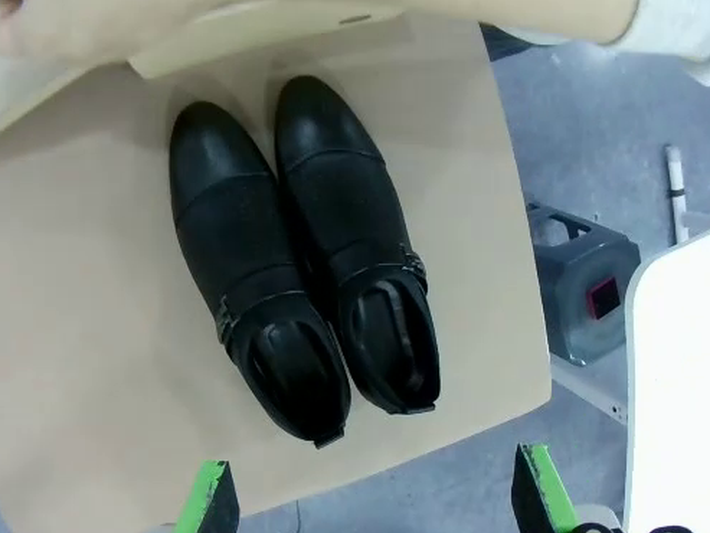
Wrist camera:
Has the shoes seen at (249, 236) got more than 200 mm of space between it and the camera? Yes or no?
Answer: yes
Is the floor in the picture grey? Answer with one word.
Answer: Yes
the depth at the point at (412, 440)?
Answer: 464 mm
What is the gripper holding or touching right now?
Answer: The gripper isn't holding or touching anything, as its jaws are open and empty.
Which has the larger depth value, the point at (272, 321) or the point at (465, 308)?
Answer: the point at (465, 308)
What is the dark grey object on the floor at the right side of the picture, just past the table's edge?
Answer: It looks like a dark grey plastic stool with a small red-edged dark square on it.
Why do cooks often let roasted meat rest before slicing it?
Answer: Resting helps the meat keep more of its juices when it is cut.
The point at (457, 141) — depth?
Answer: 422 mm
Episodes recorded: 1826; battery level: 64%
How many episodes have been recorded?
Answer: 1826 episodes
